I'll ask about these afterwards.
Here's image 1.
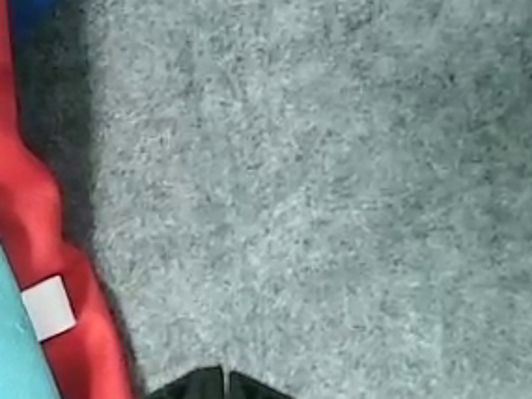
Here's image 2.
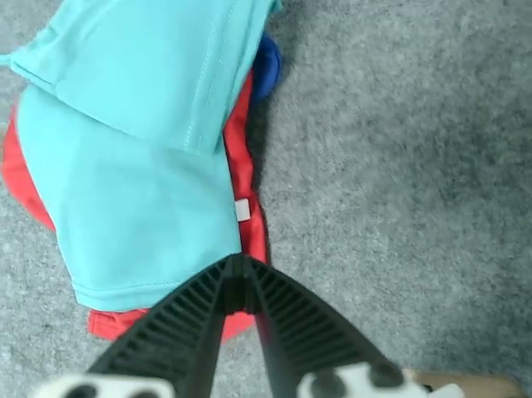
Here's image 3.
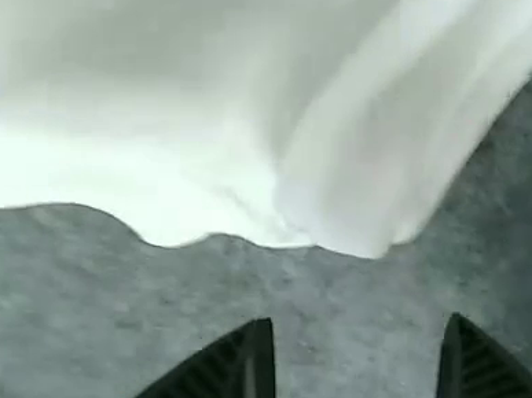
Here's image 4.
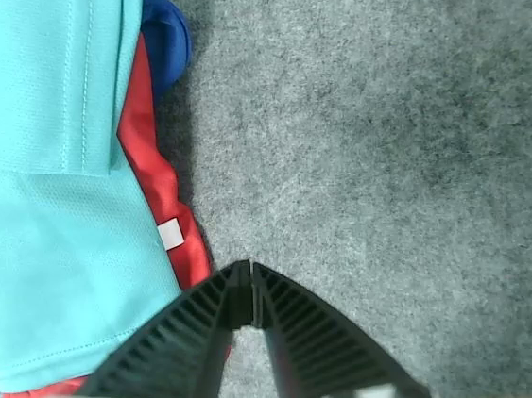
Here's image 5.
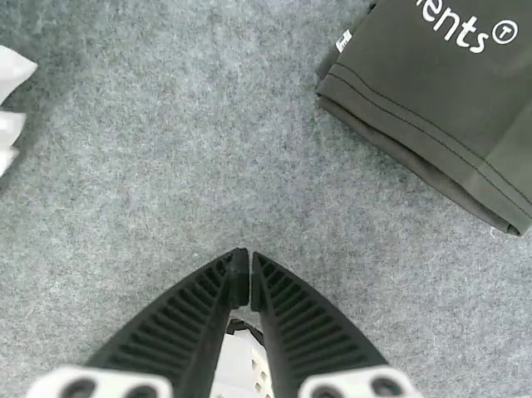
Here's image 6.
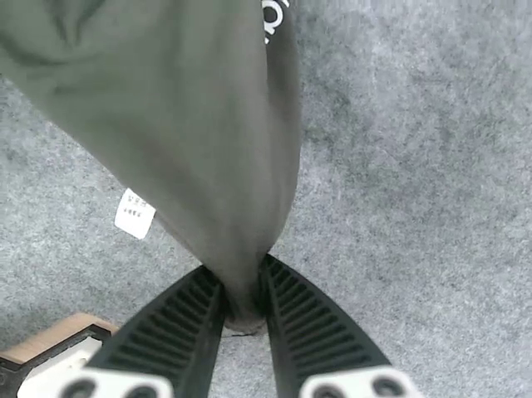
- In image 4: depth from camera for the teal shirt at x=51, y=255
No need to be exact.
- It's 8 in away.
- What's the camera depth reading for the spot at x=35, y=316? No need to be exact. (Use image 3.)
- The spot at x=35, y=316 sits about 9 in away.
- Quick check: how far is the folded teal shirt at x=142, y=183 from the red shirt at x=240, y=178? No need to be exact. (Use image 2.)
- Looks like 2 in.
